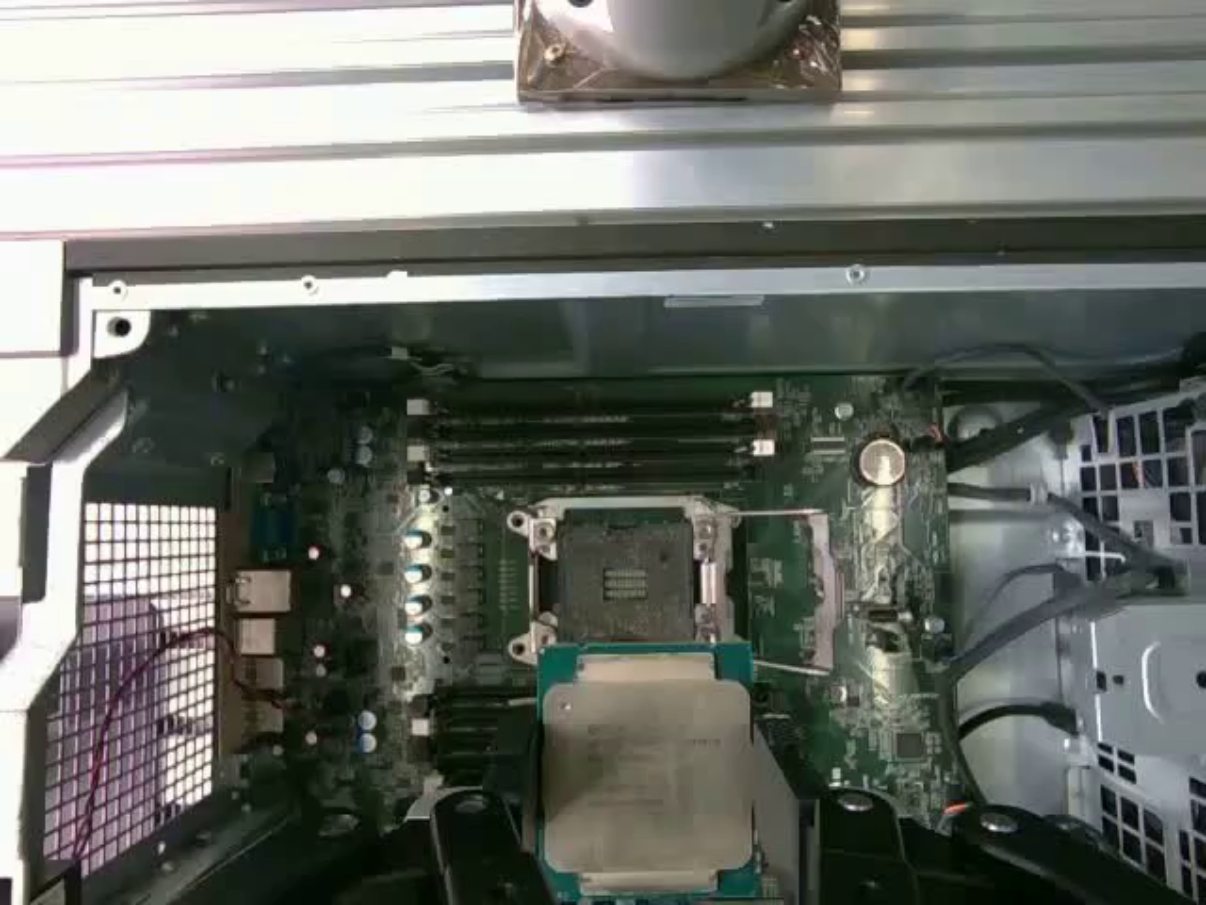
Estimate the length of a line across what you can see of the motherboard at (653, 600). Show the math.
True size ≈ 28.2 cm
Endpoints: (293, 600), (948, 600)
Size in the image = 948 - 293 = 655 px
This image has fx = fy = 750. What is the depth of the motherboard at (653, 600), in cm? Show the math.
Depth = focal length * true size / size in the image = 750 * 28.2 / 655 = 32.3 cm
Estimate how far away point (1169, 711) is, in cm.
24.0
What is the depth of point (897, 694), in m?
0.32
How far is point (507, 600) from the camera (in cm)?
32.8
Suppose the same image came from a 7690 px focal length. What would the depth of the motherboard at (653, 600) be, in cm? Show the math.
Depth = focal length * true size / size in the image = 7690 * 28.2 / 655 = 331.1 cm
